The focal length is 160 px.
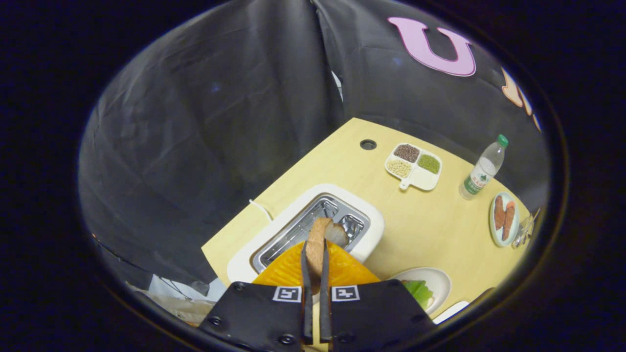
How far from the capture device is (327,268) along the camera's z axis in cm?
9.3

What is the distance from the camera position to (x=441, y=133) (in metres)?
0.433

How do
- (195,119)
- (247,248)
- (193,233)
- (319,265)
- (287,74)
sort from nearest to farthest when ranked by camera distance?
(319,265)
(247,248)
(195,119)
(287,74)
(193,233)

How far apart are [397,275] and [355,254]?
0.179 metres

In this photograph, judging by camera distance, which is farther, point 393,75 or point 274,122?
point 274,122

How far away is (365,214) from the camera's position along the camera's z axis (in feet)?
0.588

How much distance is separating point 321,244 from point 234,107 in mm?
564

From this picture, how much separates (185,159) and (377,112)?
0.761 meters

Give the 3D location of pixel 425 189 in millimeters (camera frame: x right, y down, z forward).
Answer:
(275, 21, 341)

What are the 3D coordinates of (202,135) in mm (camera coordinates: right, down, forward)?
(-393, -184, 424)

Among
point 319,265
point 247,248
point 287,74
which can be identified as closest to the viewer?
point 319,265

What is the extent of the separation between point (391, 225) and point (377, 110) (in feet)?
1.672

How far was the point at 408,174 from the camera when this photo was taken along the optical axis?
37.4 cm

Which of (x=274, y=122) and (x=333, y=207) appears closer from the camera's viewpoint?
(x=333, y=207)

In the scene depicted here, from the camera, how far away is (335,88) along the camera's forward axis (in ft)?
1.915

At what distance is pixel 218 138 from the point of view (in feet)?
1.547

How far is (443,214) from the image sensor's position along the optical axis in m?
0.300

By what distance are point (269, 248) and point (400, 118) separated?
63.7 cm

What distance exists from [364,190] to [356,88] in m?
0.476

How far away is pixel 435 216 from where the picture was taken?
30.4 centimetres

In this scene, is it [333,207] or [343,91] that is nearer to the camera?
[333,207]

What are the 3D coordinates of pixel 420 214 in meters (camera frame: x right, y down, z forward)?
(0.246, 0.088, 0.318)

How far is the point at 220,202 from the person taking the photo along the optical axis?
0.596 m
